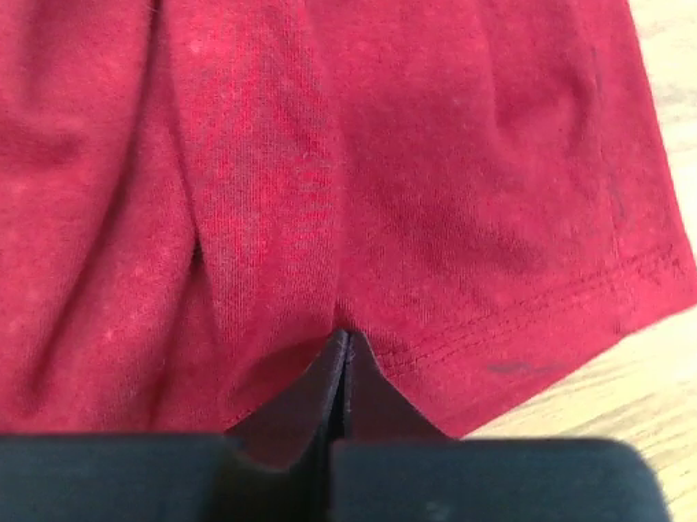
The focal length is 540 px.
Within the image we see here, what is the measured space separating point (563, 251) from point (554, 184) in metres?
0.021

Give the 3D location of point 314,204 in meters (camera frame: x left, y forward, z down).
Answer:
(0.008, 0.139, -0.014)

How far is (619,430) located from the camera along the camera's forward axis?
187 mm

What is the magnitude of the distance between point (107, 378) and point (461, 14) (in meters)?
0.131

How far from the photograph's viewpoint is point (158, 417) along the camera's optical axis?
0.464ft

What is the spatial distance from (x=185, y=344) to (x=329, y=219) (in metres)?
0.050

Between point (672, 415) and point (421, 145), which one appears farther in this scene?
point (672, 415)

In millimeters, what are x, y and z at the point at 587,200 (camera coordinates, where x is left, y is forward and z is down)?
(-75, 165, -19)

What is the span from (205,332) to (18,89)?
0.226ft

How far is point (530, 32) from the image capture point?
6.00 inches

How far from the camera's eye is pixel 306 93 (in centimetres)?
13.5

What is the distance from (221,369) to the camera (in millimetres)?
141

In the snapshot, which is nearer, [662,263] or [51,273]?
[51,273]

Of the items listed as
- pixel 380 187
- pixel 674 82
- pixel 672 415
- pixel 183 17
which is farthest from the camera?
pixel 672 415

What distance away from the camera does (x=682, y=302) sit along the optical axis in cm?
18.0

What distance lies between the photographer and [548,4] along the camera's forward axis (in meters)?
0.152

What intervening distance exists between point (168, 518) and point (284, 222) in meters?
0.109

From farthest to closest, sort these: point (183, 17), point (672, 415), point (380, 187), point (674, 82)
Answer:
1. point (672, 415)
2. point (674, 82)
3. point (380, 187)
4. point (183, 17)

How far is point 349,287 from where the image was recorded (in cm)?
14.8

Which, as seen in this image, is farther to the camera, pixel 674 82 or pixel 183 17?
pixel 674 82

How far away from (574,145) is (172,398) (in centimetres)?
13.6

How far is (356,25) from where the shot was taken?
14.1cm

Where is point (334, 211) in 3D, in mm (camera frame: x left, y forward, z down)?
(4, 140, -13)
